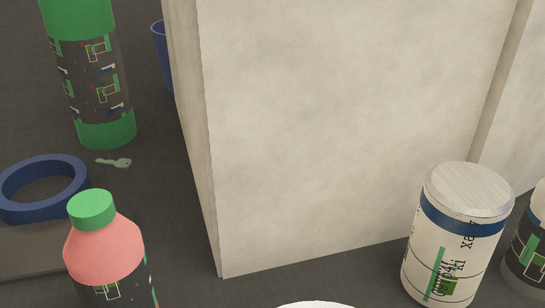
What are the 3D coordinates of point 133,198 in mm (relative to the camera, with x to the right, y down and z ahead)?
(-159, 51, 513)

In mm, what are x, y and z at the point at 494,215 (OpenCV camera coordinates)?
(160, 45, 323)

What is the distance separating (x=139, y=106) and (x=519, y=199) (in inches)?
20.81

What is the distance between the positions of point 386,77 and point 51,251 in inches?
13.89

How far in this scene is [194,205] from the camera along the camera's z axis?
504mm

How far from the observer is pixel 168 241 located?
460mm

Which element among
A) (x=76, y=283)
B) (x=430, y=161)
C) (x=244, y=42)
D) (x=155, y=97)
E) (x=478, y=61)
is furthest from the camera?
(x=155, y=97)

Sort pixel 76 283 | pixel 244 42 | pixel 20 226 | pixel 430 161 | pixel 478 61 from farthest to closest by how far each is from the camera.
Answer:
pixel 20 226 > pixel 430 161 > pixel 478 61 > pixel 76 283 > pixel 244 42

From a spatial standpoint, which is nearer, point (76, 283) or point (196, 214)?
point (76, 283)

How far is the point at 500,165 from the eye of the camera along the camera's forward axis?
0.445 meters

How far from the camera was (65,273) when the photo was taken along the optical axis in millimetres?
424

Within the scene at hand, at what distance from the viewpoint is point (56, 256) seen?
433 mm

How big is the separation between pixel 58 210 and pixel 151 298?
0.587 feet

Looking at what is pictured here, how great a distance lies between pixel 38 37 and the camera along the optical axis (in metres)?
0.901

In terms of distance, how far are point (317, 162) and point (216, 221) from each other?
0.098m

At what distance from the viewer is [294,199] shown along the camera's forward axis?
388 millimetres

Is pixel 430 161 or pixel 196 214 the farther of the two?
pixel 196 214

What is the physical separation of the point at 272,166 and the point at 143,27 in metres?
0.706

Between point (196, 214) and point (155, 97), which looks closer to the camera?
point (196, 214)

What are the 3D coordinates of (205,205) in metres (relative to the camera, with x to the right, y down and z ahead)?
(-0.063, 0.048, 0.425)

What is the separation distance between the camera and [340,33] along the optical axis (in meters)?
0.309

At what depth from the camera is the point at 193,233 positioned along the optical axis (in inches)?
18.49

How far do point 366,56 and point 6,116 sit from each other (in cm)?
56.4
